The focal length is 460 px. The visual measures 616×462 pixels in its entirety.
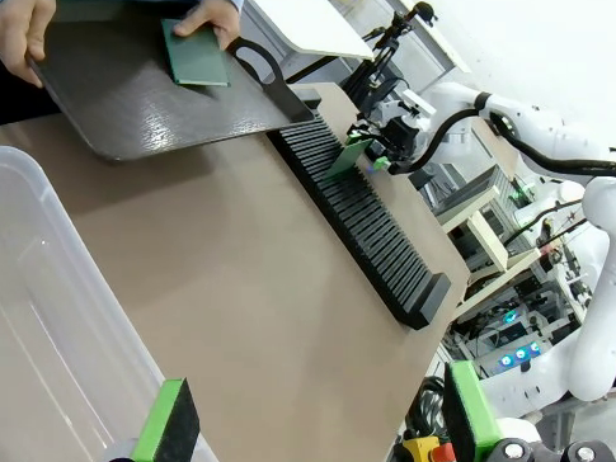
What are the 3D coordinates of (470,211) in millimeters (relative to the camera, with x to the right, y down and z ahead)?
(773, -98, 2102)

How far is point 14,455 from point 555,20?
13.808 ft

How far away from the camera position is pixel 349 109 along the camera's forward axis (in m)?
1.10

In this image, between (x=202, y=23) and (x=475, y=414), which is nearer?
(x=475, y=414)

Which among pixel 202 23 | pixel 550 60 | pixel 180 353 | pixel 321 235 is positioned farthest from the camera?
pixel 550 60

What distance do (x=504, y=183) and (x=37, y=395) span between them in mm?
2812

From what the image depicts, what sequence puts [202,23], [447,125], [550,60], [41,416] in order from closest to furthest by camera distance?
1. [41,416]
2. [202,23]
3. [447,125]
4. [550,60]

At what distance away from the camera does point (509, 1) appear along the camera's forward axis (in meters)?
3.30

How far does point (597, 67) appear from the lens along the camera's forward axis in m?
3.19

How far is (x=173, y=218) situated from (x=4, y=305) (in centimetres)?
23.7

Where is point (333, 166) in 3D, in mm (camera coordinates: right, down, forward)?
(46, -116, 826)

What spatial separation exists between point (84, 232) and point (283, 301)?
10.61 inches

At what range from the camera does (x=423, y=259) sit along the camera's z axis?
0.95 m

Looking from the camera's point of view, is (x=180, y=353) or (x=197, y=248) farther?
(x=197, y=248)

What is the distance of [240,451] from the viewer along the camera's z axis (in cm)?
42.9

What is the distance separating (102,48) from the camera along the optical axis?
0.49 metres

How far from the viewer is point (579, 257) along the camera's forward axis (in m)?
2.42

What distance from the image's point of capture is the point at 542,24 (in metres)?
3.26

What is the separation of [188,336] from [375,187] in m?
0.59

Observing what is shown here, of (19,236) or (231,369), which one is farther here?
(231,369)

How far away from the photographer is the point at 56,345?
355 millimetres

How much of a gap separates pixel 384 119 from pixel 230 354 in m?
0.62

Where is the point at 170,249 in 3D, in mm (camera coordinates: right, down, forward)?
(-156, 20, 509)
